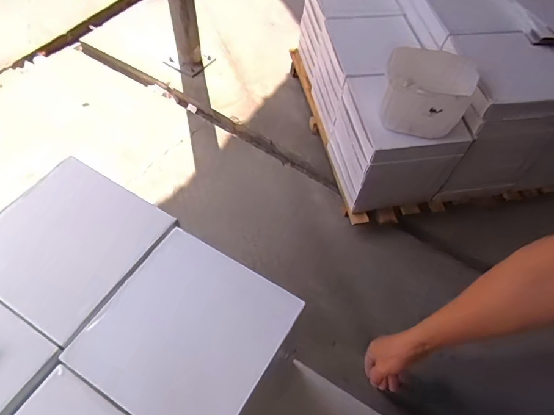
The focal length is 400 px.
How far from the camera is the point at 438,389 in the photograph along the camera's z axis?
100.6 centimetres

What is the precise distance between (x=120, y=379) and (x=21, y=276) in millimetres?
283

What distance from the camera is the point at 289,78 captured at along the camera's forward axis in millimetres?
2030

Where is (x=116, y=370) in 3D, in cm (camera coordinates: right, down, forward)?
(-28.1, 28.5, 70.6)

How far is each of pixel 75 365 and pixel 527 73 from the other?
1581 millimetres

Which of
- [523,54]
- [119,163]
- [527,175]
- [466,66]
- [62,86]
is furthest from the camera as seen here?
[62,86]

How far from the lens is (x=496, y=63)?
133.4cm

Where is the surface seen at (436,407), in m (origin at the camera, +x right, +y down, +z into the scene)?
(0.406, 0.511, 1.029)

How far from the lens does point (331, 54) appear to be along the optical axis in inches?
61.11

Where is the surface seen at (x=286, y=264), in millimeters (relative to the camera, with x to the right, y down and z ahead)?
(34, 209, 1482)

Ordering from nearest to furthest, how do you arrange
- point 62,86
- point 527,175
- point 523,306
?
point 523,306 < point 527,175 < point 62,86

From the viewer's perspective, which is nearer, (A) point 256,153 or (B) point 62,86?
(A) point 256,153

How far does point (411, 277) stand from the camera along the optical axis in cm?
145.0

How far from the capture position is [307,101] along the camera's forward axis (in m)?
1.968

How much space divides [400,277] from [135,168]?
115.1cm

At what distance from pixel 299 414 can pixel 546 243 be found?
0.849m

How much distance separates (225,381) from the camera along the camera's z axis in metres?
0.726

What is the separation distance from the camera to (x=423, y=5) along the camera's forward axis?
159.9cm

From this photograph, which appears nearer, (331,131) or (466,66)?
(466,66)

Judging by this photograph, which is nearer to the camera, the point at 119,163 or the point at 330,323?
the point at 330,323

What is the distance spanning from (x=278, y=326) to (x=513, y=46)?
1.210 m

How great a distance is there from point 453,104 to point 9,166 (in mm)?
1759

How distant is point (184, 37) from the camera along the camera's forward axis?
6.365 ft
